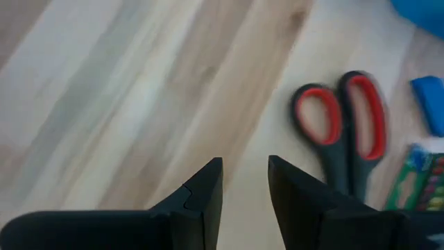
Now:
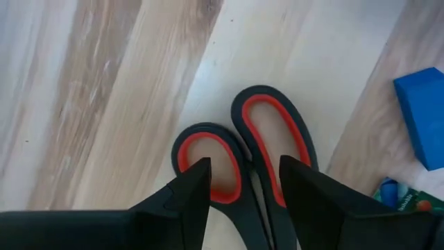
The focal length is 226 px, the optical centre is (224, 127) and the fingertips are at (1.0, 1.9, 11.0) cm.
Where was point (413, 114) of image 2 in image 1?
[427, 100]
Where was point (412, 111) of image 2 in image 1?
[426, 98]
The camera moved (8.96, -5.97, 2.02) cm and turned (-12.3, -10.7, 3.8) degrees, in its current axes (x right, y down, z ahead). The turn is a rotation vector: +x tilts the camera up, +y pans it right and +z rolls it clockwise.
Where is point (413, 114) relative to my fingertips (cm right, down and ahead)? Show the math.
In image 1: (427, 100)
Lens distortion: small
Without the rotation = (427, 100) rotated by (12.3, 10.7, -3.8) degrees = (534, 16)
Parallax in x = 534 - 413 = 121 px
Pixels from centre = 534 - 224 = 310 px
Depth = (focal length * move right - pixels from centre * move ahead) / parallax = (226 * 8.96 - 310 * 2.02) / 121 = (2024.96 - 626.2) / 121 = 1398.76 / 121 = 11.6 cm
Right of the camera ≈ 9.9 cm
Down from the camera ≈ -0.6 cm
Offset = (right, down, depth) - fingertips = (9.9, -0.6, 11.6) - (1.0, 1.9, 11.0) = (8.9, -2.5, 0.6) cm
Is that point where the fingertips would close? no
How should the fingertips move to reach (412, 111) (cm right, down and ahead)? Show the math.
In image 1: (426, 98)
Lens distortion: small
Without the rotation = (426, 98) rotated by (12.3, 10.7, -3.8) degrees = (533, 13)
Parallax in x = 533 - 412 = 121 px
Pixels from centre = 533 - 224 = 309 px
Depth = (focal length * move right - pixels from centre * move ahead) / parallax = (226 * 8.96 - 309 * 2.02) / 121 = (2024.96 - 624.18) / 121 = 1400.78 / 121 = 11.6 cm
Right of the camera ≈ 9.8 cm
Down from the camera ≈ -0.8 cm
Offset = (right, down, depth) - fingertips = (9.8, -0.8, 11.6) - (1.0, 1.9, 11.0) = (8.8, -2.7, 0.6) cm
Is that point where the fingertips would close? no
